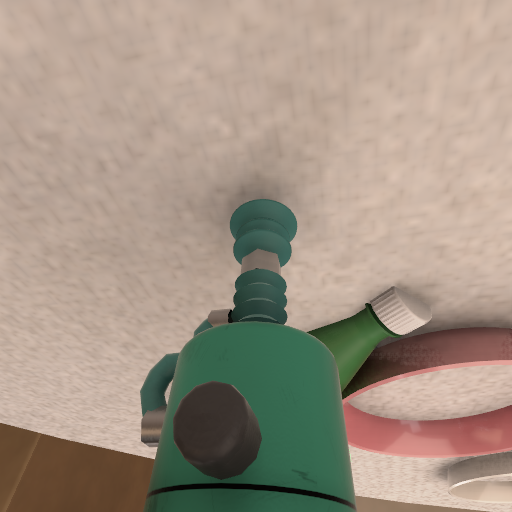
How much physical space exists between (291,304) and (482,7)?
0.459ft

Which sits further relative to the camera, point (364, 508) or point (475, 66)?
point (364, 508)

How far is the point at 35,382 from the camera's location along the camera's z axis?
0.275 meters

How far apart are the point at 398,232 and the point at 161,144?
0.104 metres

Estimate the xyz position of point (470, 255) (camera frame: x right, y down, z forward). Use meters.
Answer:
(0.098, 0.000, 0.154)

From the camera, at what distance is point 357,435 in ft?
0.911

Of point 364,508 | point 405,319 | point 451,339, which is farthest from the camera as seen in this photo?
point 364,508

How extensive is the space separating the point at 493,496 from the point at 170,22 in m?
0.595

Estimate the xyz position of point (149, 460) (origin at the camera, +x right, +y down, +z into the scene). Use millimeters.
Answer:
(-401, 769, 1264)

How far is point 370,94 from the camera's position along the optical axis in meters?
0.107

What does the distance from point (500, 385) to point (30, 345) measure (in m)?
0.334

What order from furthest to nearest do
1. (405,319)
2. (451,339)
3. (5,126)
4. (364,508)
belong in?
(364,508) > (451,339) > (405,319) > (5,126)

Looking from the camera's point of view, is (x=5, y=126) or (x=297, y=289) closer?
(x=5, y=126)

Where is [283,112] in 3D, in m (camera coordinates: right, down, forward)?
(0.009, -0.048, 0.112)

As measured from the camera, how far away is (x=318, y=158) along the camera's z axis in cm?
12.3

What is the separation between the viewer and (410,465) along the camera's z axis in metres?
0.398

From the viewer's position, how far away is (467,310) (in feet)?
0.600

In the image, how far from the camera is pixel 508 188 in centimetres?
12.8

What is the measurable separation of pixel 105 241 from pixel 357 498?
12.143 feet

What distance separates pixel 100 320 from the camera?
8.09 inches

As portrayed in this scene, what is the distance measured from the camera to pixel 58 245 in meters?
0.161

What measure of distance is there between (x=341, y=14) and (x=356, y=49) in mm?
10

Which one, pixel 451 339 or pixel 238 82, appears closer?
pixel 238 82
